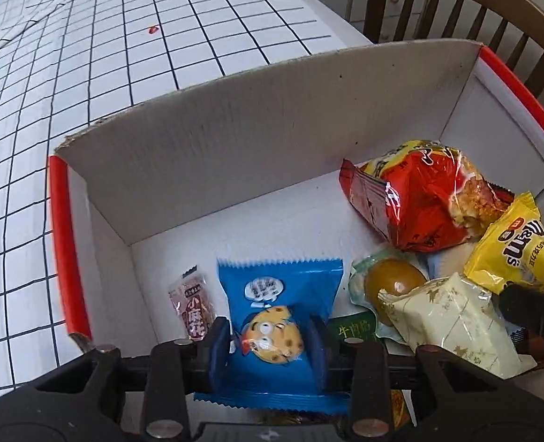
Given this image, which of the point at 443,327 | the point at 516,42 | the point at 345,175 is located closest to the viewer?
the point at 443,327

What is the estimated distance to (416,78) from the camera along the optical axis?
0.21 meters

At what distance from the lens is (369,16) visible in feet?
2.30

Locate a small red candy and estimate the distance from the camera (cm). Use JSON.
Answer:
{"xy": [192, 304], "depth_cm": 21.1}

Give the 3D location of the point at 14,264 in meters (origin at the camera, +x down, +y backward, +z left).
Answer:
(0.033, -0.234, 0.216)

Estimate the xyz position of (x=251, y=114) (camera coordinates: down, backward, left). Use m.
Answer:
(-0.059, -0.189, 0.011)

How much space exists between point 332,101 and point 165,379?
0.18m

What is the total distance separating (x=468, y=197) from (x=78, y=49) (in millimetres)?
471

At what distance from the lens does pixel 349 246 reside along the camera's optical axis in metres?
0.24

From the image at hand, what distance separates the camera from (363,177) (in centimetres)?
19.6

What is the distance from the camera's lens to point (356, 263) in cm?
22.3

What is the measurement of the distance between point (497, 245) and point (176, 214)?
19.8 cm

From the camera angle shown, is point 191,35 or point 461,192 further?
point 191,35

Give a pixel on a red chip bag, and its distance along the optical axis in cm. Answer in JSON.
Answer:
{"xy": [421, 196], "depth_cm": 18.0}

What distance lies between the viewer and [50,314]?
0.22m

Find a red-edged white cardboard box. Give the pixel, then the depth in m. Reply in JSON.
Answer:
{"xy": [224, 154], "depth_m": 0.206}

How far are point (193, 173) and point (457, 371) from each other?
17.6 centimetres

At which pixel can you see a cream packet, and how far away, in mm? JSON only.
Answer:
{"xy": [454, 323], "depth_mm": 148}

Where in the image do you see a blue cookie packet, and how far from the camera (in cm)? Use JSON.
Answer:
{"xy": [276, 295], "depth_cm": 15.0}

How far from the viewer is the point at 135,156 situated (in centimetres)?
17.6

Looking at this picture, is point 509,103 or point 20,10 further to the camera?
point 20,10

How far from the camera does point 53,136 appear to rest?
0.983 feet
